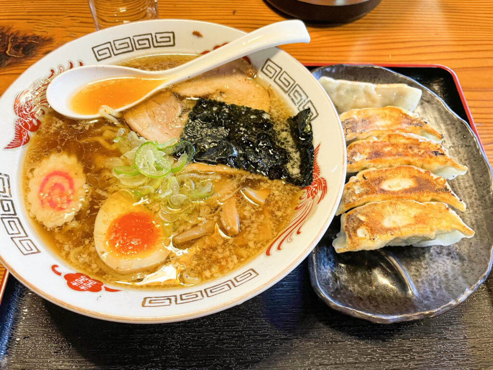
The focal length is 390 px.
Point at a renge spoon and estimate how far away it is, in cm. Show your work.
Pixel: (161, 79)
Opposite edges: (48, 102), (306, 32)
Size in pixels = √((306 - 48)² + (102 - 32)²) = 267 px
Real size ≈ 18.7 cm
Depth = focal length · real size / size in pixels = 390 · 18.7 / 267 = 27.3 cm
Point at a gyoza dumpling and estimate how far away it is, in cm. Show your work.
Pixel: (399, 225)
Opposite edges: (341, 229), (470, 228)
Size in pixels = √((470 - 341)² + (229 - 228)²) = 129 px
Real size ≈ 8.1 cm
Depth = focal length · real size / size in pixels = 390 · 8.1 / 129 = 24.5 cm
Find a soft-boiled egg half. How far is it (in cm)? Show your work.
Pixel: (128, 235)
Opposite edges: (106, 200), (150, 267)
Size in pixels = √((150 - 106)² + (267 - 200)²) = 80 px
Real size ≈ 4.6 cm
Depth = focal length · real size / size in pixels = 390 · 4.6 / 80 = 22.4 cm
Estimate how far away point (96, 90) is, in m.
0.27
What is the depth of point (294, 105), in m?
0.26
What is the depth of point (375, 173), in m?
0.26
